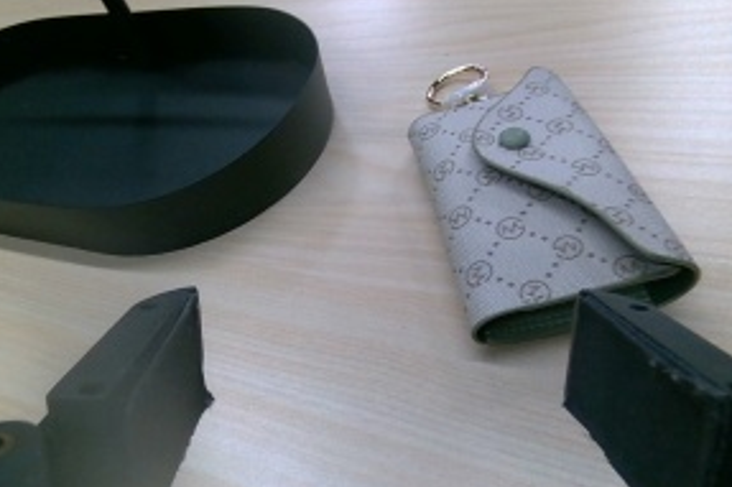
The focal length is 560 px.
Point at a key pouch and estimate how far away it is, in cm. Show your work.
Position in the image: (557, 230)
Opposite edges: (446, 235), (630, 175)
Size in the image = √((630 - 446)² + (235 - 175)²) = 194 px
True size ≈ 5.9 cm
Depth = focal length × true size / size in the image = 560 × 5.9 / 194 = 17.0 cm
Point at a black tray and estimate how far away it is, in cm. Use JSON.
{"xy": [105, 131], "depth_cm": 30.8}
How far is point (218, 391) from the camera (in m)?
0.187
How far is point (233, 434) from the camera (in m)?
0.175
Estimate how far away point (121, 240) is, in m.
0.233
